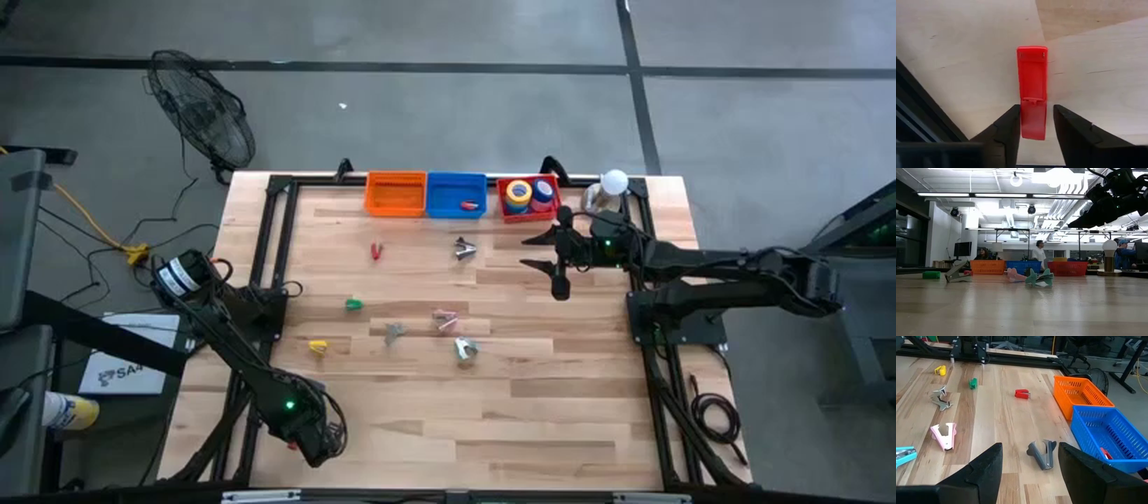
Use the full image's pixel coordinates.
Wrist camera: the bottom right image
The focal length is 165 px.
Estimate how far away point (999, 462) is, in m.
0.092
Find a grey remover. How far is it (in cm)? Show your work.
Position in the image: (1043, 453)
Opposite edges: (1026, 451), (1052, 456)
Span in pixels = √((1052 − 1026)² + (456 − 451)²) = 26 px
True span ≈ 5.0 cm
Depth = focal length × true span ÷ span in pixels = 165 × 5.0 ÷ 26 = 31.7 cm
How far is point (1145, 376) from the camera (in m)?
3.453
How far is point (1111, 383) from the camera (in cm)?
295.2
